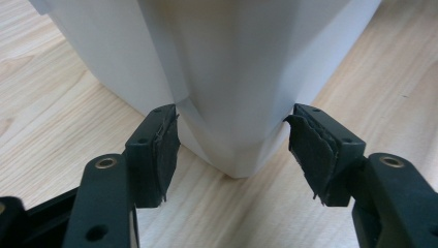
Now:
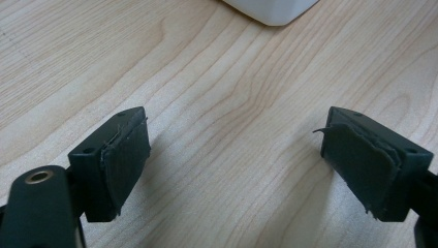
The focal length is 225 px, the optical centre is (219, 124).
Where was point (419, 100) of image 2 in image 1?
out of view
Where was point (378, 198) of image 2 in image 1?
on the gripper
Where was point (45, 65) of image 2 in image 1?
out of view
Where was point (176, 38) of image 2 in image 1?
hidden
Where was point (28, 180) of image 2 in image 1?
on the gripper
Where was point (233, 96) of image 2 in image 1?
out of view
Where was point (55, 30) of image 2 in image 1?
out of view
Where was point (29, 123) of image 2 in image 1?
out of view
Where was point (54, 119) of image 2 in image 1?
out of view
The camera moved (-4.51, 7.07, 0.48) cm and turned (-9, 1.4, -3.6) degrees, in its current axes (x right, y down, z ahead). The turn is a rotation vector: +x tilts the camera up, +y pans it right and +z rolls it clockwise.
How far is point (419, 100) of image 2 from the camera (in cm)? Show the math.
Same point in image 1: out of view, so can't triangulate
Estimated depth: about 11.7 cm
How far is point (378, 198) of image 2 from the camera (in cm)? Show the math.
Same point in image 1: it moves with the camera, so can't triangulate
Estimated depth: about 6.3 cm
